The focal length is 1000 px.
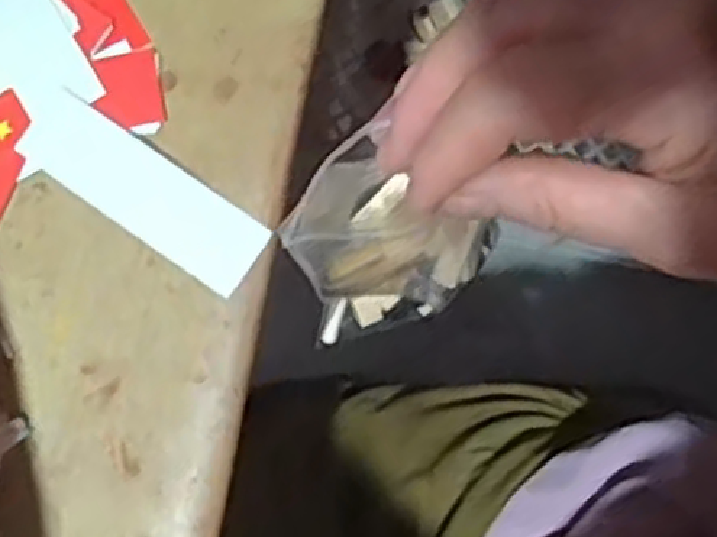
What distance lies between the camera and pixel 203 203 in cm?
33.4

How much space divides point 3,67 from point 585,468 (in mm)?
319

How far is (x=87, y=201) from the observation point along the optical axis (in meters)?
0.33

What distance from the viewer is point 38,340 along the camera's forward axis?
1.102ft

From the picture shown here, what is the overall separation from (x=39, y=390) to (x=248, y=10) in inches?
5.71

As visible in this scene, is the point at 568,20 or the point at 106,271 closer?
the point at 568,20

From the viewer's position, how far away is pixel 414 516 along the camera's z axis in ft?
1.73

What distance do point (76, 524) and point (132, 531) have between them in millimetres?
19

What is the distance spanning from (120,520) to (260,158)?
0.409 feet

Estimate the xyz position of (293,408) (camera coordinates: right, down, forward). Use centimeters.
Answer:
(-4.2, 8.5, 64.2)

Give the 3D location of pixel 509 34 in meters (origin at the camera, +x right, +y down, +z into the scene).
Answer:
(0.036, -0.056, 0.233)

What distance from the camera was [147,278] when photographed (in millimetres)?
336

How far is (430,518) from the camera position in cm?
52.2

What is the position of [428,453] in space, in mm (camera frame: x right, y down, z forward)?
(36, 95, 549)

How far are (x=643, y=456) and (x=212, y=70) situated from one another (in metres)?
0.27

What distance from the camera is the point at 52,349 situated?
33.5 centimetres

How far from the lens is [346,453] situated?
574 millimetres

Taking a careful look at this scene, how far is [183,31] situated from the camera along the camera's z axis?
33.9 cm

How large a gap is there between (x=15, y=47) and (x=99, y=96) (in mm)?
34
